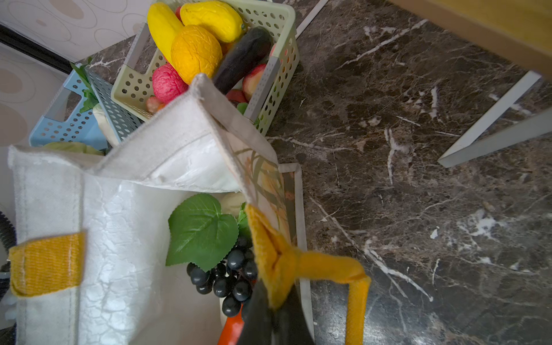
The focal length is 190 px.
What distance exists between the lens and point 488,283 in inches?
7.97

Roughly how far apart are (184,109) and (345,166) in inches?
8.90

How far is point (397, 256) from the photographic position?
0.233 meters

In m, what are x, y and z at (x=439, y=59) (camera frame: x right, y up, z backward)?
(0.212, 0.136, -0.251)

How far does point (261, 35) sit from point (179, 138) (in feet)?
0.810

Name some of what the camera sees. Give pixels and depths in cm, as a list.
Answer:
- red pepper (231, 331): 20.9 cm
- leaf (200, 229): 21.3 cm

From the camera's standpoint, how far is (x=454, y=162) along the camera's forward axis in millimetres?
208

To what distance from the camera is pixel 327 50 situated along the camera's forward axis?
308 mm

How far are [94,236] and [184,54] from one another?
0.742 feet

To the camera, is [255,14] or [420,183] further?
[255,14]

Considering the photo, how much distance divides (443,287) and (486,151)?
0.482 ft

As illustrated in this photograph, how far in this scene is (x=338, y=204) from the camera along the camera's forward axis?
0.872 ft

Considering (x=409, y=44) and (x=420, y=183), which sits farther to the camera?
(x=409, y=44)

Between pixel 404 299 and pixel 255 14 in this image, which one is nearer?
pixel 404 299

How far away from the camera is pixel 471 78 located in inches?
9.27

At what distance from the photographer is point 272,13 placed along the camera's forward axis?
0.883 feet

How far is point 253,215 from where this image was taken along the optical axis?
0.083 metres

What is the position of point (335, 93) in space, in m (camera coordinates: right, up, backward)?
(0.090, 0.109, -0.292)
